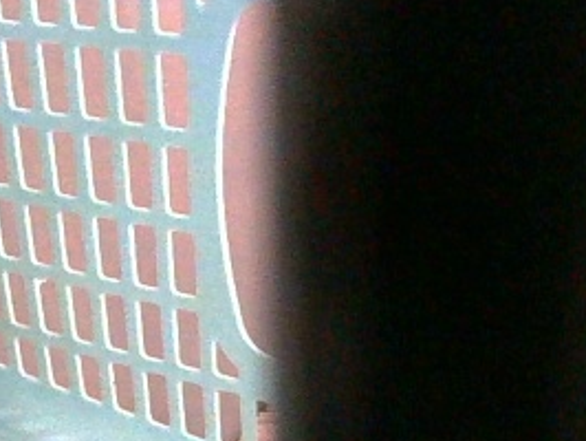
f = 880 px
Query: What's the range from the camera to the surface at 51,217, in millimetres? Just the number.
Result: 307
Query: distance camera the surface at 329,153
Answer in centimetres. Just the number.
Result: 9.6
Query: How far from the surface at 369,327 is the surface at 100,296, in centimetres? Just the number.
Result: 23.5
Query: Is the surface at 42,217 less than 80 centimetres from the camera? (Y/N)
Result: Y.
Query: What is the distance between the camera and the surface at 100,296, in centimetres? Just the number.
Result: 30.8
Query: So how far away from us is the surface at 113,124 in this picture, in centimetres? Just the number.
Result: 28.5
